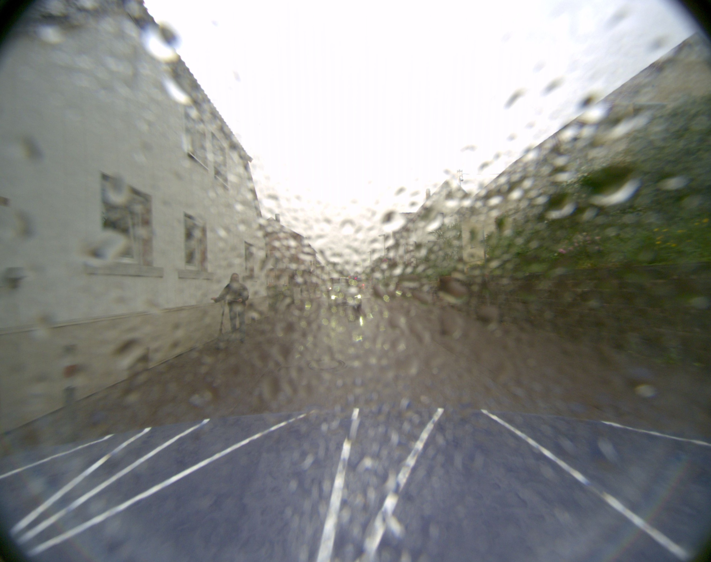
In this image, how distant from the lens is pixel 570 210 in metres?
6.49

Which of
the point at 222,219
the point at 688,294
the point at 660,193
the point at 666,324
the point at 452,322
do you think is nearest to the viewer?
the point at 688,294

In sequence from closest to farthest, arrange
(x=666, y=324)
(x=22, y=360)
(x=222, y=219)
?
(x=22, y=360) → (x=666, y=324) → (x=222, y=219)

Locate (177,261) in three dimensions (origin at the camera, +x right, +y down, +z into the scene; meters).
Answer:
(-3.73, -0.46, 5.18)

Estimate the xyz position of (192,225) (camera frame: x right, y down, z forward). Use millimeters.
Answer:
(-3930, -1385, 5972)

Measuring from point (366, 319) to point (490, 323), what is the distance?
15.4 feet

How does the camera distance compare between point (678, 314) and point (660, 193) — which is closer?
point (678, 314)

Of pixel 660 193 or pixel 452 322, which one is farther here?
pixel 452 322

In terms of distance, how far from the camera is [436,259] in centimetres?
2265

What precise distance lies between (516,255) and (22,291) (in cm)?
986

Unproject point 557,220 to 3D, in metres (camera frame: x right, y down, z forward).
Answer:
(5.48, -1.73, 6.83)

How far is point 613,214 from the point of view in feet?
20.9

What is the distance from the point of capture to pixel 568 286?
17.6 feet

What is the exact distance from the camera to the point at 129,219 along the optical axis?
4361 millimetres

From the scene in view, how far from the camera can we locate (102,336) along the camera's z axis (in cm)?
347

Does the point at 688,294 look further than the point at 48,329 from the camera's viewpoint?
Yes

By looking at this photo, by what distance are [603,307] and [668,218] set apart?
2305mm

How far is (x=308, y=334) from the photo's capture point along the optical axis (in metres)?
7.96

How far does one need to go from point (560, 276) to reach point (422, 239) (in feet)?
65.3

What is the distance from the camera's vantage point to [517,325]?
6.77 m

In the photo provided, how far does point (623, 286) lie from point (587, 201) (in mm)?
2995

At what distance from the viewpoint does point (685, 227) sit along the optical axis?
433 centimetres

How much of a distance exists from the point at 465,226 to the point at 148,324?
19.8 meters
